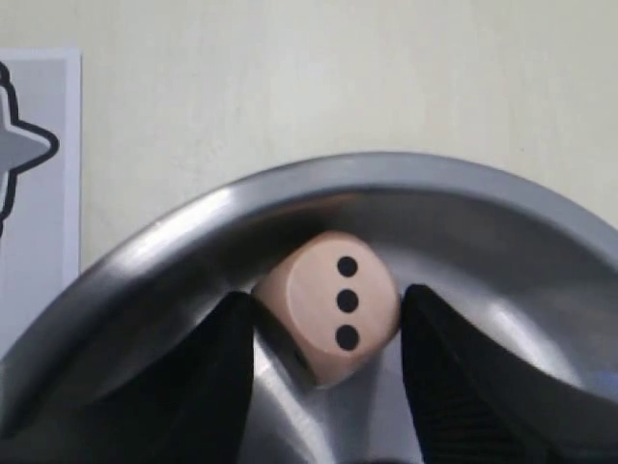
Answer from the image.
<question>Camera-wise, pixel (412, 310) or pixel (555, 338), which is closer?</question>
<answer>pixel (412, 310)</answer>
<question>Of the two, pixel (86, 379) and pixel (488, 111), which is closest to the camera?</question>
<answer>pixel (86, 379)</answer>
<question>Tell me how far into the scene pixel (592, 130) sits, measured from the camera. I need it in cm.</question>
<answer>18.6</answer>
<question>From the camera, how far is pixel (545, 165)? I need it in cm.</question>
<answer>17.5</answer>
<question>Guess how far pixel (291, 221) is from the lens. I need it in cm.</question>
<answer>11.0</answer>
<question>Estimate how far pixel (412, 310) lies from pixel (291, 221) in the physical scene. I need it in cm.</question>
<answer>3.3</answer>
<question>Taking depth into account, what's the distance between pixel (555, 338) and pixel (86, 379)? I need it in cm.</question>
<answer>12.4</answer>
<question>Estimate the distance that separates pixel (488, 111) and pixel (592, 130). I need it in cm.</question>
<answer>4.5</answer>
